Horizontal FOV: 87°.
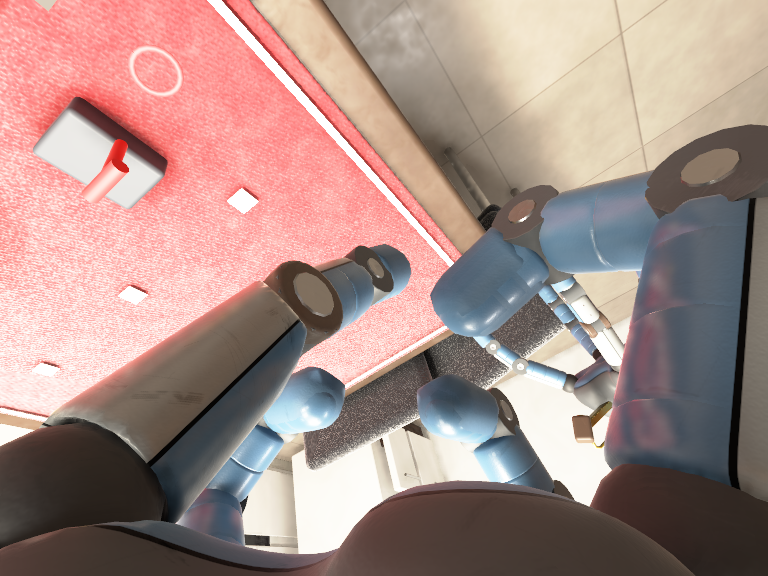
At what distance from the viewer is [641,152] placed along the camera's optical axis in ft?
5.87

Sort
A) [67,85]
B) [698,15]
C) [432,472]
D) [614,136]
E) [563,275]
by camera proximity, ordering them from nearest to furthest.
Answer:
[563,275]
[67,85]
[698,15]
[614,136]
[432,472]

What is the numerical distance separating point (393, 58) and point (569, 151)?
0.86 metres

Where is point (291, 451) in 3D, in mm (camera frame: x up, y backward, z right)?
(-1268, -3162, -717)

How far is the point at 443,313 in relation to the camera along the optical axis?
0.369 feet

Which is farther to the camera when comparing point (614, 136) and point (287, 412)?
point (614, 136)

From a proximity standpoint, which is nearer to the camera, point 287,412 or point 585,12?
point 287,412

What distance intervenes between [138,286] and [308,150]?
0.42 meters

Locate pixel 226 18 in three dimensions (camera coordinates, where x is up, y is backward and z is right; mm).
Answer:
(328, -496, -192)

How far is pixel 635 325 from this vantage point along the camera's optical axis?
67 mm

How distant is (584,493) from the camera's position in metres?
2.50

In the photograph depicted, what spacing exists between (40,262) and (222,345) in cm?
82.4

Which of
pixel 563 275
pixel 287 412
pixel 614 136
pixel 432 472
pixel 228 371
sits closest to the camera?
pixel 228 371

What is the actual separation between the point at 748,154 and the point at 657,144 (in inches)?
83.98

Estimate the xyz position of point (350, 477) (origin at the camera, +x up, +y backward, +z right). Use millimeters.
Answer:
(-1230, -2646, -217)

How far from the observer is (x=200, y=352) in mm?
69

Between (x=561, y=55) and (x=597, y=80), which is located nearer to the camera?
(x=561, y=55)

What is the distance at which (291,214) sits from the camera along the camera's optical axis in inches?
28.66

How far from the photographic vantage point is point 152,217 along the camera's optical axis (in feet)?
2.20

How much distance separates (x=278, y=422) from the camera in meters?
0.15

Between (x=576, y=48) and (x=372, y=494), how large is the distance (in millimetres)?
2470

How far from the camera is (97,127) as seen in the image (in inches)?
20.60

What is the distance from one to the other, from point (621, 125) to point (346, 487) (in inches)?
97.97
